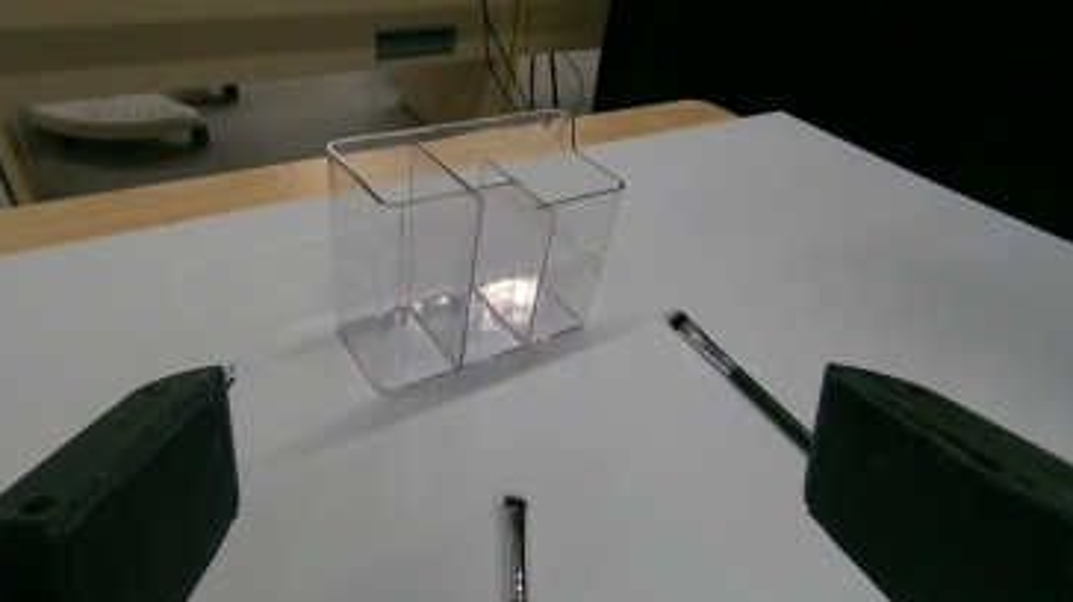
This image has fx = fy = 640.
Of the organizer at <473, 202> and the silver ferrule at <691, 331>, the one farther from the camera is the silver ferrule.
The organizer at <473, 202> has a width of 5 in.
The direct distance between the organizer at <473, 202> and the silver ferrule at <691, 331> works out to 7 in.
